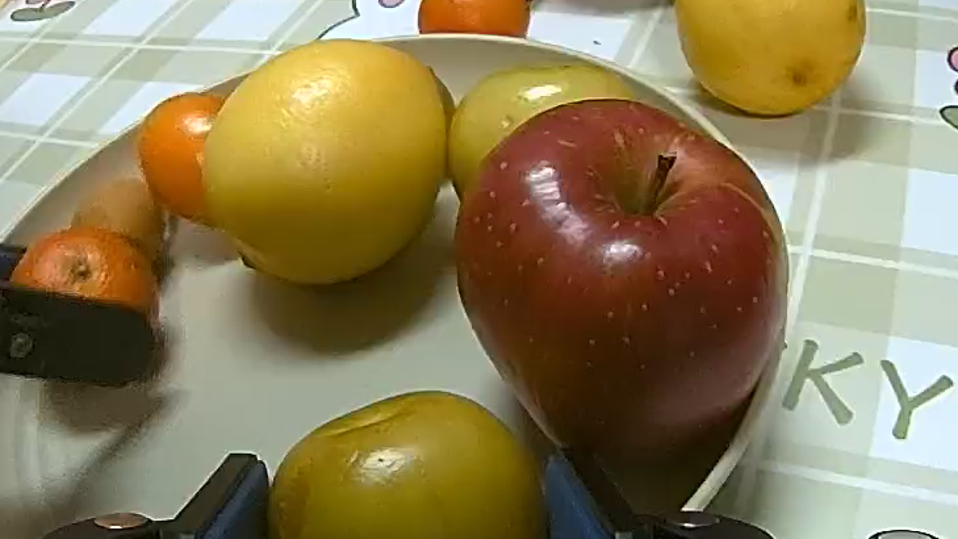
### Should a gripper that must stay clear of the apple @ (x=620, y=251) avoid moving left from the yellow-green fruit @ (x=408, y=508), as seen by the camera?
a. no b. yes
a

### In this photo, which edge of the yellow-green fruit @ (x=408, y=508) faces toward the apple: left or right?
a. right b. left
a

